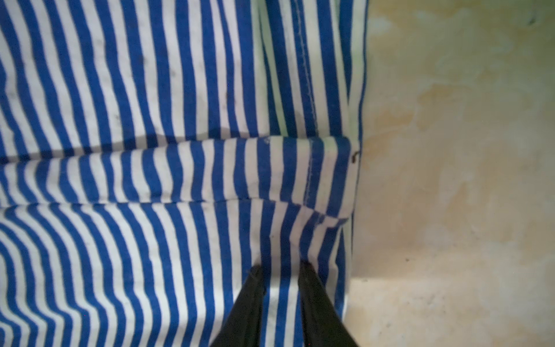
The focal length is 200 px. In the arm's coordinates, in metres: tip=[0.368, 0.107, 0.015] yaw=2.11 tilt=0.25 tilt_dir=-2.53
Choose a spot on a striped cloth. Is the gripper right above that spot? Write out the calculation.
Striped cloth: at (180, 113)
Going straight down, the gripper lands at: (278, 280)
Offset right in the picture ≈ -0.039 m
Offset up in the picture ≈ 0.073 m
Picture right, in the arm's axes = (cos(yaw), sin(yaw)) = (cos(2.11), sin(2.11)) = (-0.513, 0.858)
Picture up, in the arm's axes = (-sin(yaw), cos(yaw)) = (-0.858, -0.513)
Move = offset right × picture right + offset up × picture up = -0.039 × (-0.513, 0.858) + 0.073 × (-0.858, -0.513) = (-0.043, -0.071) m
Target = tip + move = (0.368, 0.107) + (-0.043, -0.071) = (0.325, 0.036) m
Distance to move = √((-0.043)² + (-0.071)²) = 0.083 m
Lined up (within 0.02 m)? 0.083 ≥ 0.02, so no
